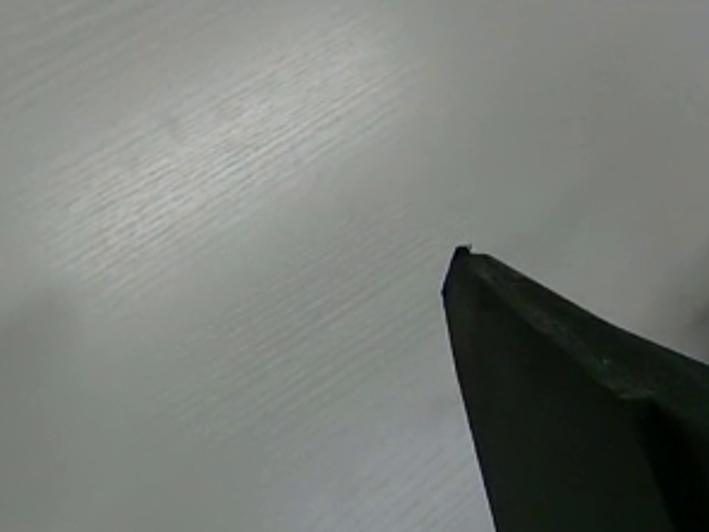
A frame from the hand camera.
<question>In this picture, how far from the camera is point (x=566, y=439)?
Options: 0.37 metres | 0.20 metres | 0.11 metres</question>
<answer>0.11 metres</answer>
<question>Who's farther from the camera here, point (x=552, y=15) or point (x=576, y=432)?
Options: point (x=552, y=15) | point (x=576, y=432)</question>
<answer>point (x=552, y=15)</answer>
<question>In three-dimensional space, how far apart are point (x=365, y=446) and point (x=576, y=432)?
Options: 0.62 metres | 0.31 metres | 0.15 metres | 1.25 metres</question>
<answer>0.31 metres</answer>
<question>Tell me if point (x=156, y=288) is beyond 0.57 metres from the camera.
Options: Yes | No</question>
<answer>No</answer>
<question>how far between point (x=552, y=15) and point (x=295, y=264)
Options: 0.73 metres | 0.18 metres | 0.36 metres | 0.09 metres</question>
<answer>0.18 metres</answer>
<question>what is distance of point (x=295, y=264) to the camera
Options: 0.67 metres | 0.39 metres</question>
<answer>0.39 metres</answer>
